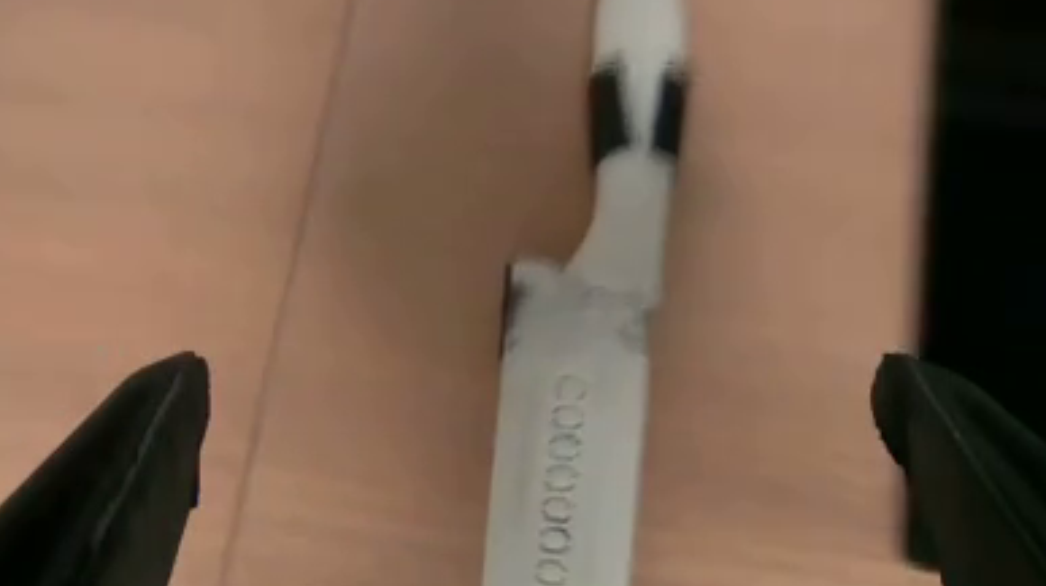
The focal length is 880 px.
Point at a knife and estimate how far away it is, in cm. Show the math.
Position in the image: (574, 546)
Edge pixels: (501, 371), (646, 386)
Size in the image = √((646 - 501)² + (386 - 371)²) = 146 px
Real size ≈ 4.4 cm
Depth = focal length · real size / size in the image = 880 · 4.4 / 146 = 26.5 cm
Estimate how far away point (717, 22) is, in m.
0.312
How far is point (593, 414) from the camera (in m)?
0.261
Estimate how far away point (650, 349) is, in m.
0.281
